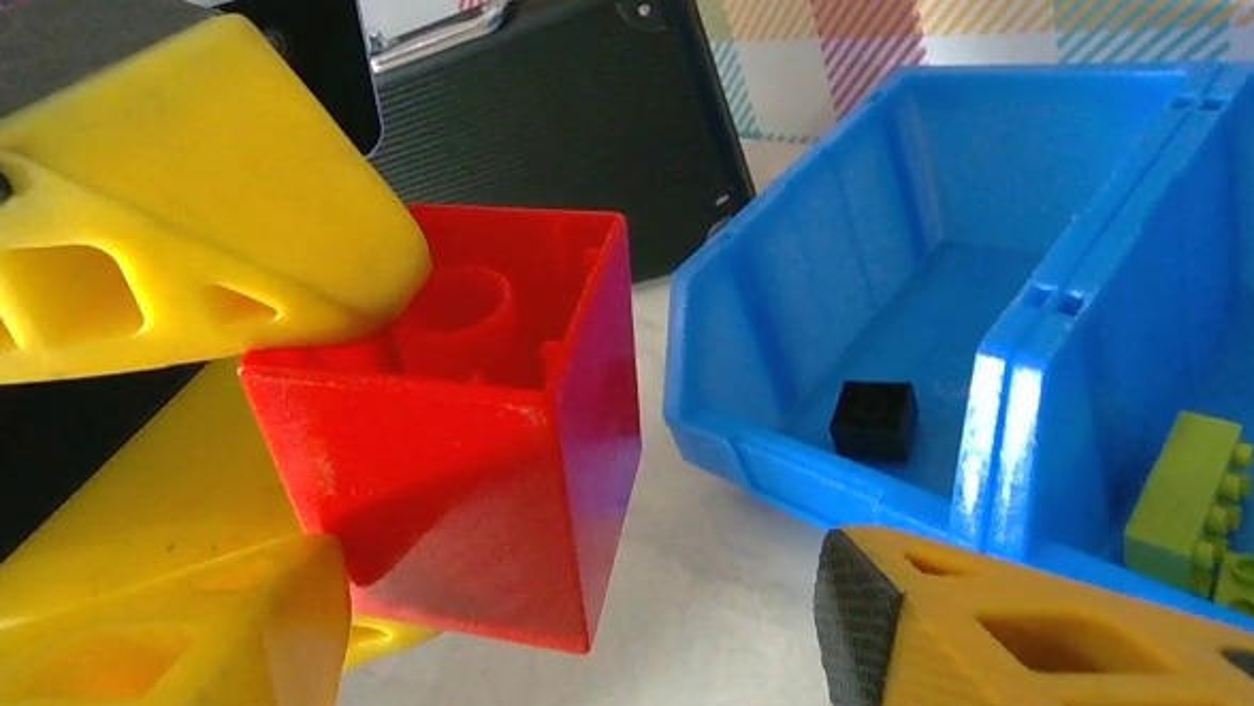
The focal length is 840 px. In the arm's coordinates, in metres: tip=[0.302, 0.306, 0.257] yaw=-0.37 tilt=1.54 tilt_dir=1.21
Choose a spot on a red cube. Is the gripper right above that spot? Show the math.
Red cube: pixel (463, 446)
Spot straight below the gripper: (583, 574)
Offset right in the image ≈ -0.002 m
Offset up in the image ≈ -0.005 m (as if seen from straight overhead; perspective puts the point's pixel above the landing spot)
Image right, in the arm's axes = (cos(yaw), sin(yaw)) = (cos(-0.37), sin(-0.37)) = (0.932, -0.362)
Image up, in the arm's axes = (-sin(yaw), cos(yaw)) = (0.362, 0.932)
Move = offset right * image right + offset up * image up = -0.002 * (0.932, -0.362) + (-0.005) * (0.362, 0.932) = (-0.004, -0.004) m
Target = tip + move = (0.302, 0.306) + (-0.004, -0.004) = (0.298, 0.302) m
Distance to move = sqrt((-0.004)^2 + (-0.004)^2) = 0.006 m
Lined up (within 0.02 m)? 0.006 < 0.02, so yes
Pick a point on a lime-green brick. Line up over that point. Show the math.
Lime-green brick: pixel (1188, 510)
Spot straight below the gripper: (583, 574)
Offset right in the image ≈ 0.147 m
Offset up in the image ≈ 0.144 m
Image right, in the arm's axes = (cos(yaw), sin(yaw)) = (cos(-0.37), sin(-0.37)) = (0.932, -0.362)
Image up, in the arm's axes = (-sin(yaw), cos(yaw)) = (0.362, 0.932)
Move = offset right * image right + offset up * image up = 0.147 * (0.932, -0.362) + 0.144 * (0.362, 0.932) = (0.189, 0.081) m
Target = tip + move = (0.302, 0.306) + (0.189, 0.081) = (0.491, 0.387) m
Distance to move = sqrt(0.189^2 + 0.081^2) = 0.206 m
Lined up already (within 0.02 m)? 0.206 >= 0.02, so no
